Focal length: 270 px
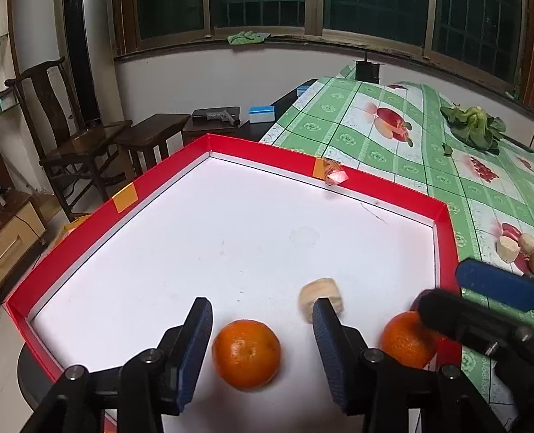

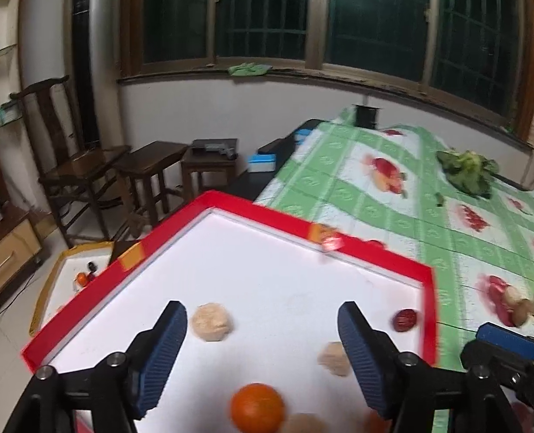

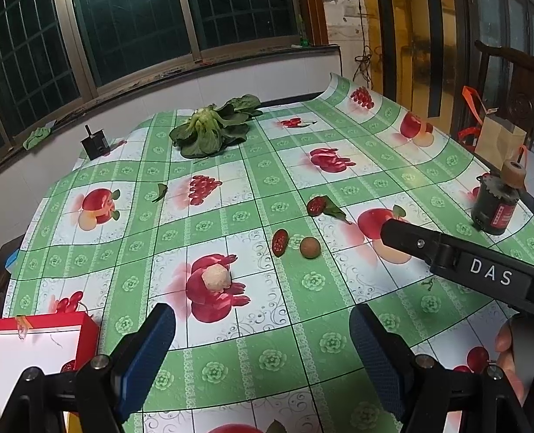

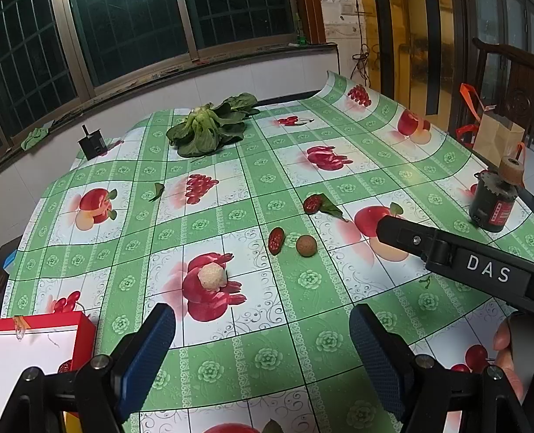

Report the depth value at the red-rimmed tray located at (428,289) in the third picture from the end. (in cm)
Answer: 21.9 centimeters
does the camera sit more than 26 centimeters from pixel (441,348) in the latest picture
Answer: no
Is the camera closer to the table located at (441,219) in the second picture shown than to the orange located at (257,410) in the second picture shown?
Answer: no
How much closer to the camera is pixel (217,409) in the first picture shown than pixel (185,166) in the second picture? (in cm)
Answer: 110.1 centimeters
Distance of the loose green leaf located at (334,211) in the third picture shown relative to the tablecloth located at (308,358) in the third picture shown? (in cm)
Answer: 18.4 centimeters
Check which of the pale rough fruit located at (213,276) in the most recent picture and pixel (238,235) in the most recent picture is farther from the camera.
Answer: pixel (238,235) in the most recent picture
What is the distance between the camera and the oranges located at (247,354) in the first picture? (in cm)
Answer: 10.7 centimeters
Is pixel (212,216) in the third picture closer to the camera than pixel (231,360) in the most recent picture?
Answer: no
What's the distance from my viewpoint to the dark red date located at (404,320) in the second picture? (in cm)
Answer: 19.3 centimeters
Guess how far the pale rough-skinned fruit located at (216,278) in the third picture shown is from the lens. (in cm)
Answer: 25.0 centimeters
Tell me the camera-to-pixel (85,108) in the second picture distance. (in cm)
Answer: 127.1 centimeters
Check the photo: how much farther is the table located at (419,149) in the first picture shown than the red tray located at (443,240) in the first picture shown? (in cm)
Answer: 19.0 centimeters
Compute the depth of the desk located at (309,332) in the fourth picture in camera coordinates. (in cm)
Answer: 20.8 centimeters
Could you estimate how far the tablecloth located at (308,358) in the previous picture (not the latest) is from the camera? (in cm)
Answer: 19.1 centimeters
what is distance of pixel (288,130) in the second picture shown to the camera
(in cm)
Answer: 144.6 centimeters
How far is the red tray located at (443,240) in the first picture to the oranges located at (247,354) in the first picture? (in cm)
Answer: 18.3 centimeters
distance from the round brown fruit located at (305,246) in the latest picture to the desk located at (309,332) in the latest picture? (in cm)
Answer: 8.8 centimeters
